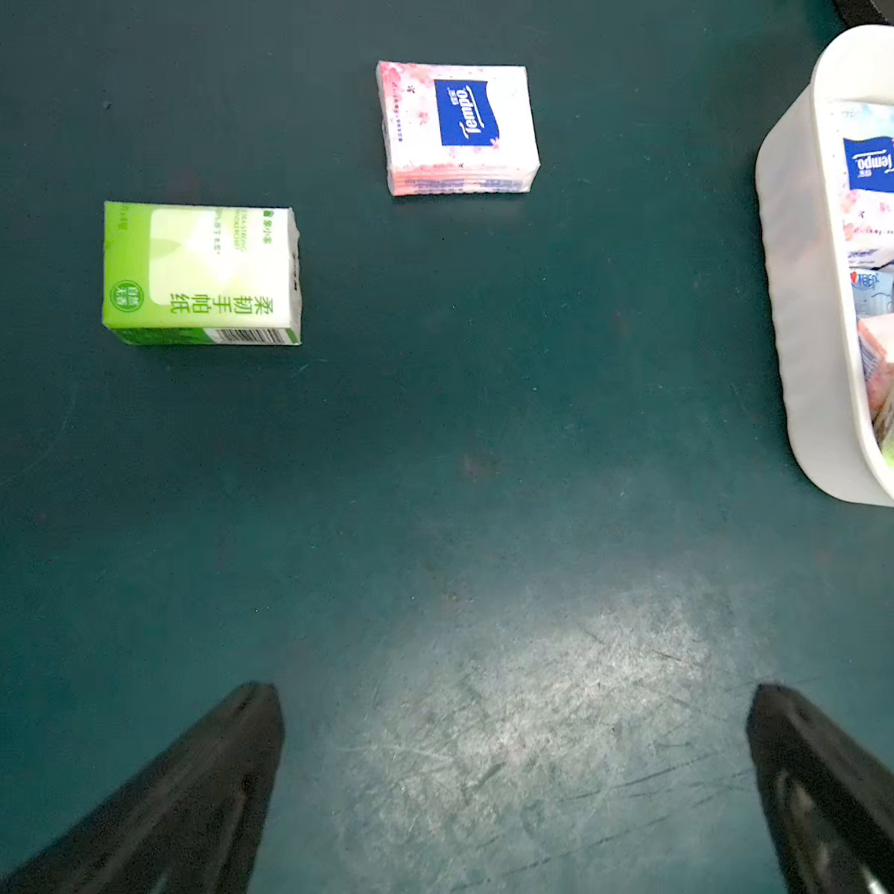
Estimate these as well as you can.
Tool tip moves 6 in along its heading. Still short of the white box @ (879, 63) afterwards? (Y/N)
=> Y
In the wrist cam, what up/down offset separates the end effector's pointing axis from the green packet @ (199, 268)? (Unit: inches) No need to be exact.
=> 2 in up
Determine the axial distance between the fingertips and the green packet @ (199, 268). (Unit: inches) No need to be exact.
=> Around 6 in
The white box @ (879, 63) is the target. How far do I shift sideways and vertically to align? (Unit: inches) No need to be exact.
=> 7 in right / 5 in up
Should the hand be moved left or right to match up with the green packet @ (199, 268)?
=> Left
